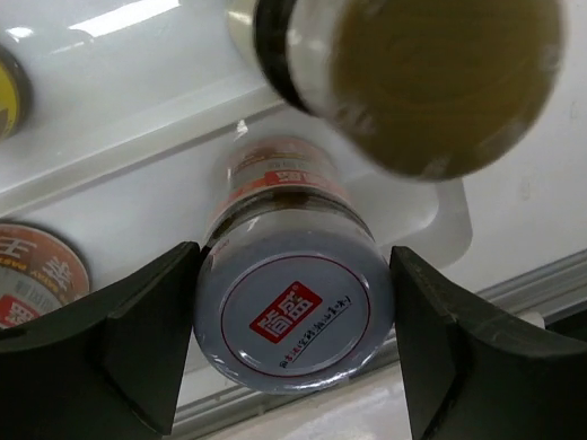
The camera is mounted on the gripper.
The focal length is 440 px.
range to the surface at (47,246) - 20 cm
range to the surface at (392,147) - 5 cm
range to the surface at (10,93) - 16 cm
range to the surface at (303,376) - 14 cm
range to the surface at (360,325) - 13 cm
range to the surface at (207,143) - 20 cm
